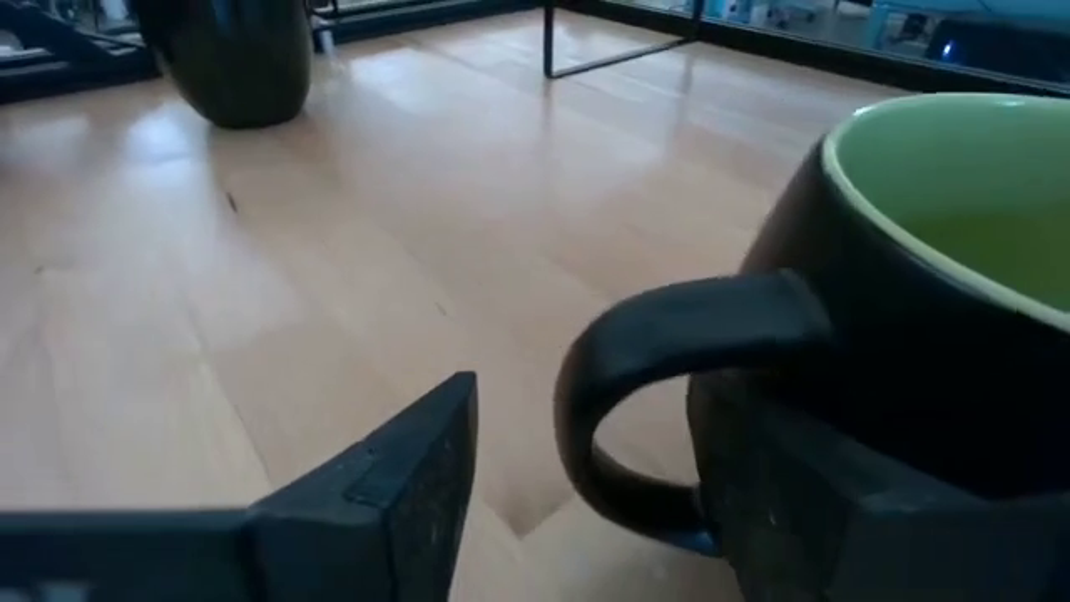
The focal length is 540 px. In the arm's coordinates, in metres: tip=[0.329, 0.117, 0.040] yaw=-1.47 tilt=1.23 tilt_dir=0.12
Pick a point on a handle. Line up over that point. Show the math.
Handle: at (669, 360)
Where the gripper would land: (586, 539)
Error right in the image ≈ 0.010 m
Error up in the image ≈ -0.018 m, ignoring height (the point only appears above the landing spot because of the viewpoint)
Image right, in the arm's axes = (cos(yaw), sin(yaw)) = (cos(-1.47), sin(-1.47)) = (0.101, -0.995)
Image up, in the arm's axes = (-sin(yaw), cos(yaw)) = (0.995, 0.101)
Move = error right · image right + error up · image up = 0.010 · (0.101, -0.995) + (-0.018) · (0.995, 0.101) = (-0.017, -0.012) m
New position = tip + move = (0.329, 0.117) + (-0.017, -0.012) = (0.312, 0.105) m
Length of the move = √((-0.017)² + (-0.012)²) = 0.021 m
Lined up to begin with (within 0.02 m)? 0.021 ≥ 0.02, so no
